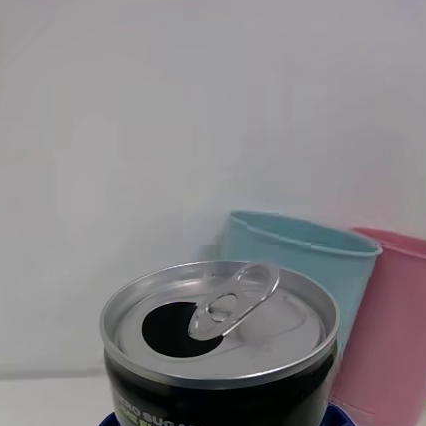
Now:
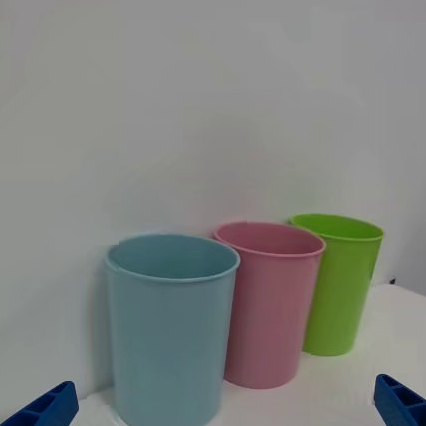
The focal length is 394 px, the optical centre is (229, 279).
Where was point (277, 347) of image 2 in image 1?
[402, 378]
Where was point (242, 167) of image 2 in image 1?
[395, 165]
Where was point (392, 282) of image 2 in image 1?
out of view
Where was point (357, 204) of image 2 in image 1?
out of view
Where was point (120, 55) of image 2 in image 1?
[293, 10]
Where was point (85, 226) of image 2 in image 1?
[215, 185]
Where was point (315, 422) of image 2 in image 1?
out of view
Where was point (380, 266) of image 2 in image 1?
out of view
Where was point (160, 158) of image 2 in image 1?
[309, 131]
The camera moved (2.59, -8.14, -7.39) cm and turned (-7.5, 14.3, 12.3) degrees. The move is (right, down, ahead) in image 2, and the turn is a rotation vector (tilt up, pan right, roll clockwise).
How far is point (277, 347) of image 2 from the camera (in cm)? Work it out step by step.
Same point in image 1: (402, 378)
Lens distortion: small
Corrected for the turn = (402, 378) rotated by (7.5, -14.3, -12.3) degrees = (303, 294)
Shift in y = 294 - 347 = -53 px
Pixels from centre = 294 - 279 = 15 px
Depth = (focal length * move down - pixels from centre * move ahead) / shift = (394 * (-8.14) - 15 * (-7.39)) / (-53) = (-3207.16 - (-110.85)) / (-53) = -3096.31 / (-53) = 58.4 cm
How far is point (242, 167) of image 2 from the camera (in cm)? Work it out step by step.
Same point in image 1: (395, 165)
Lens distortion: small
Corrected for the turn = (395, 165) rotated by (7.5, -14.3, -12.3) degrees = (262, 93)
Shift in y = 93 - 167 = -74 px
Pixels from centre = 93 - 279 = -186 px
Depth = (focal length * move down - pixels from centre * move ahead) / shift = (394 * (-8.14) - (-186) * (-7.39)) / (-74) = (-3207.16 - 1374.54) / (-74) = -4581.7 / (-74) = 61.9 cm
